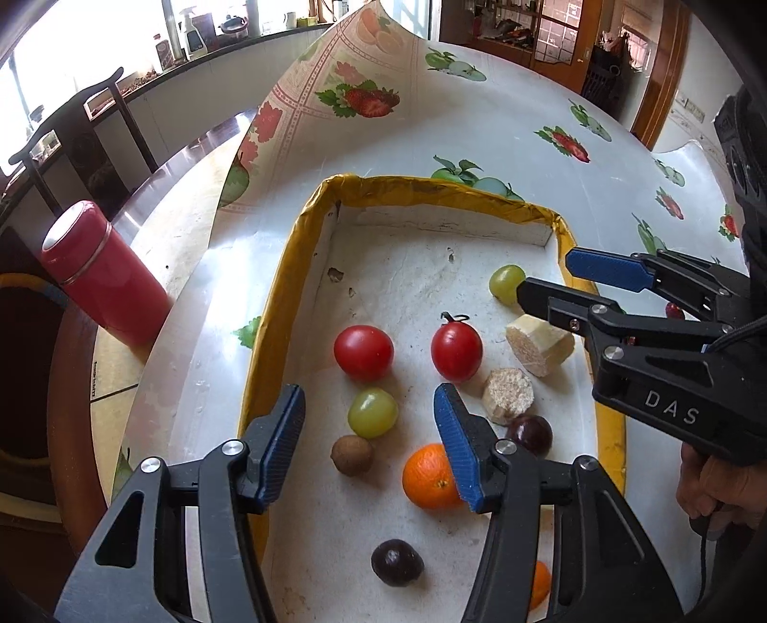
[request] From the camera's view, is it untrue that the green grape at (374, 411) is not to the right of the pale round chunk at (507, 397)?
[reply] No.
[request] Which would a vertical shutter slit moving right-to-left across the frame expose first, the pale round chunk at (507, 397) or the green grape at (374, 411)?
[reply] The pale round chunk.
